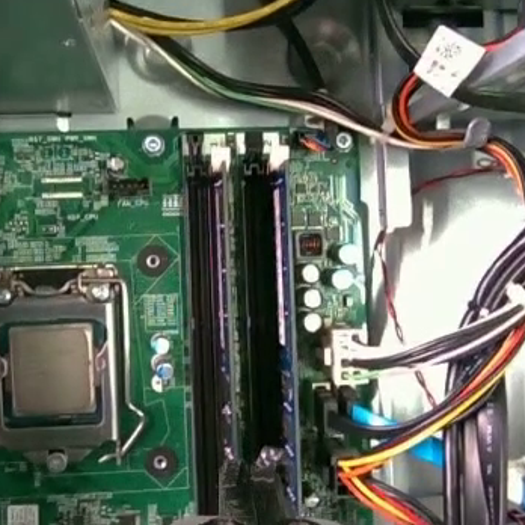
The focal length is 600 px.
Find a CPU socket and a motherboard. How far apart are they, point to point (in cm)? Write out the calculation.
CPU socket: at (56, 320), depth ≈ 21.7 cm
Motherboard: at (12, 346), depth ≈ 21.5 cm
Offset in the image plane ≈ 1.8 cm
Depth offset = 21.7 - 21.5 = 0.2 cm
Straight-line distance = sqrt(offset in the image plane^2 + depth offset^2) = sqrt(1.8^2 + 0.2^2) = 1.8 cm
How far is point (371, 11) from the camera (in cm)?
24.1
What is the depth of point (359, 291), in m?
0.228
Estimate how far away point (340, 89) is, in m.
0.240
